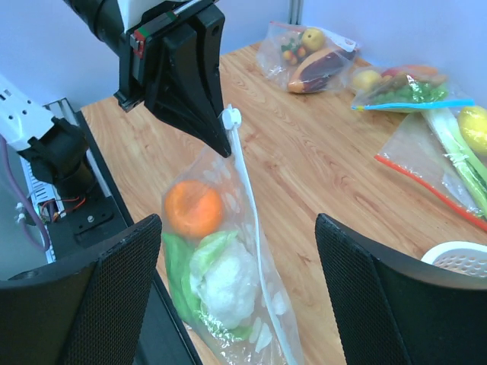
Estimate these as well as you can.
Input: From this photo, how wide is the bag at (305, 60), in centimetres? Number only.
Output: 23.2
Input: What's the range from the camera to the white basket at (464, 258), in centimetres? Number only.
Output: 38.4
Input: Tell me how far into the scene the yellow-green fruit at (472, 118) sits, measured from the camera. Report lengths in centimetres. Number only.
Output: 56.6
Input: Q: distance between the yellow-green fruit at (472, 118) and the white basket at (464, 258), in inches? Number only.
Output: 12.9
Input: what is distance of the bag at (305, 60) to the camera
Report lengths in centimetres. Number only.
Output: 75.7
